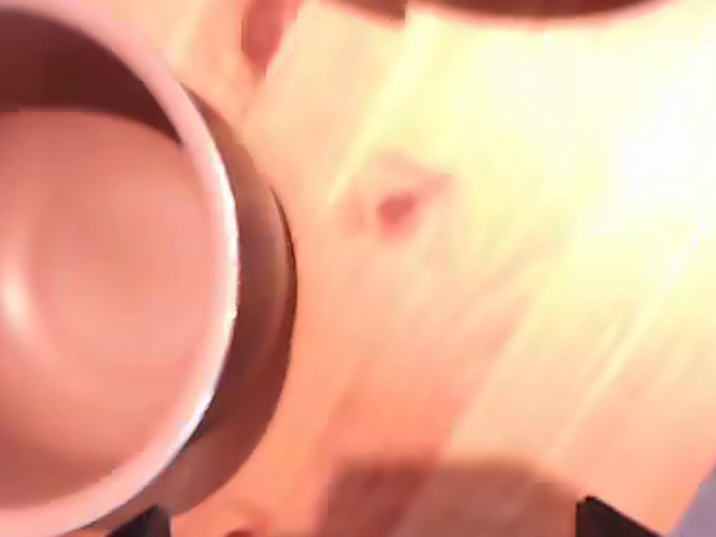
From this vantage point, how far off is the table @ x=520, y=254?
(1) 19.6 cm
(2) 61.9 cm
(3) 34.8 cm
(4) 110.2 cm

3

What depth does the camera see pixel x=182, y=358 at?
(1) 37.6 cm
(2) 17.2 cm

1

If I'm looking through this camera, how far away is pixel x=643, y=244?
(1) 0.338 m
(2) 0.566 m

1

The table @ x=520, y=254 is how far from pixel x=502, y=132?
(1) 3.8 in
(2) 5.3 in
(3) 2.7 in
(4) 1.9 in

4

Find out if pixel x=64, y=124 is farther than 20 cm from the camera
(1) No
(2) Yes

2

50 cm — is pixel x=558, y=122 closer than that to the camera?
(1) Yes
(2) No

1

